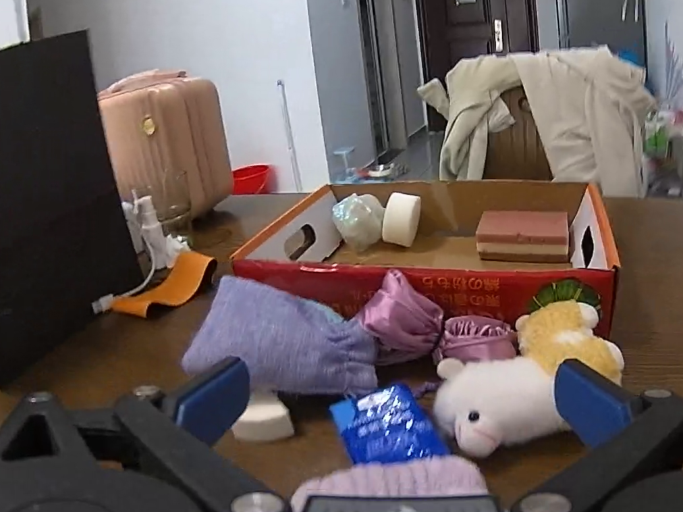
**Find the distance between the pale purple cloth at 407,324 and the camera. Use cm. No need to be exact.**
34 cm

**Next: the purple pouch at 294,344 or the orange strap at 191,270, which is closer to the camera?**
The purple pouch

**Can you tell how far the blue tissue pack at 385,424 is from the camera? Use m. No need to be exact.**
0.28 m

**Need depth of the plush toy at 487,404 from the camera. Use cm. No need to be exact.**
27 cm

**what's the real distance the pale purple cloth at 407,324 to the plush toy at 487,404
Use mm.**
93 mm

